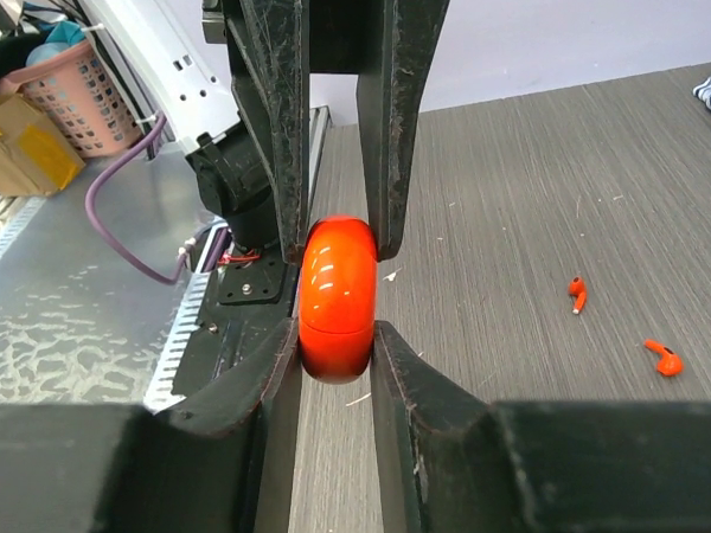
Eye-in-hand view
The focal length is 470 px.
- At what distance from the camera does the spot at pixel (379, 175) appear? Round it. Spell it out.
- twelve centimetres
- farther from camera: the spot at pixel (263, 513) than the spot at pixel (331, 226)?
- no
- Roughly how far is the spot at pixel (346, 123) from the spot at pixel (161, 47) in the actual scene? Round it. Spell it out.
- forty-one centimetres
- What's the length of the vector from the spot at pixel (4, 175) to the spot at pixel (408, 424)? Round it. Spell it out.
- eighty-nine centimetres
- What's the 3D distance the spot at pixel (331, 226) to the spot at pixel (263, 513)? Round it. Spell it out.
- seven centimetres
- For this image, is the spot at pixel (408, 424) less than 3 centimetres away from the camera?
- no
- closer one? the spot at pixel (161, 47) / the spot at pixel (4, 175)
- the spot at pixel (161, 47)
